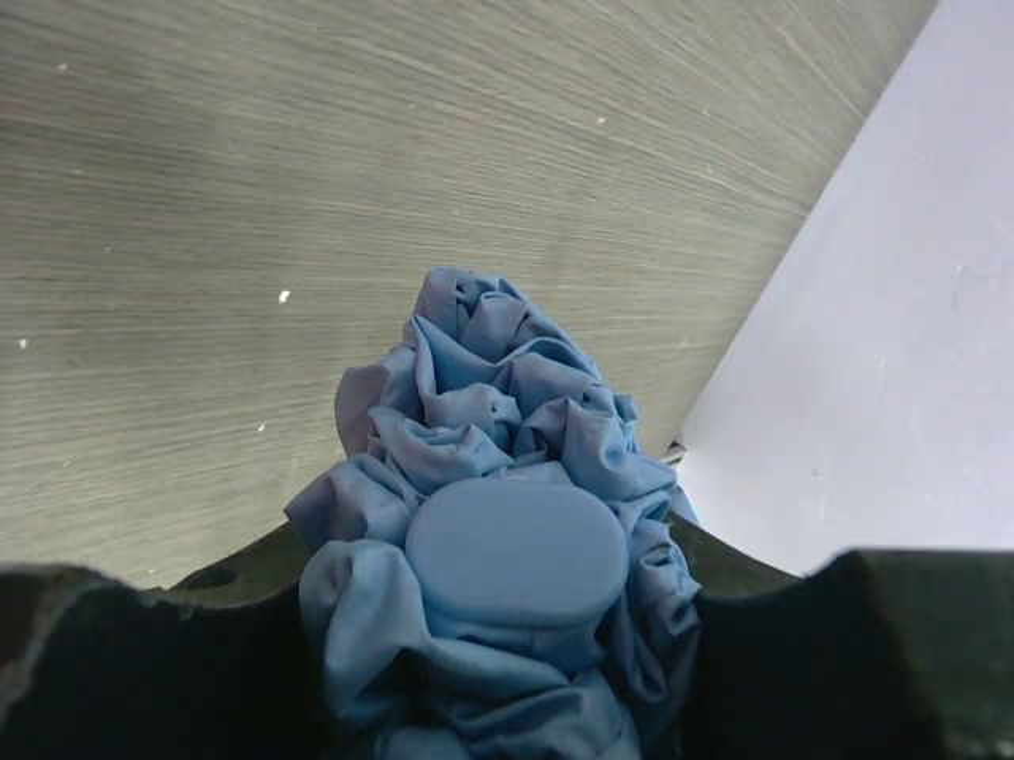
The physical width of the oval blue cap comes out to 1.9 centimetres.
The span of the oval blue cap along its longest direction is 2.8 centimetres.
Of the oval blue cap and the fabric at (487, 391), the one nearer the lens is the oval blue cap.
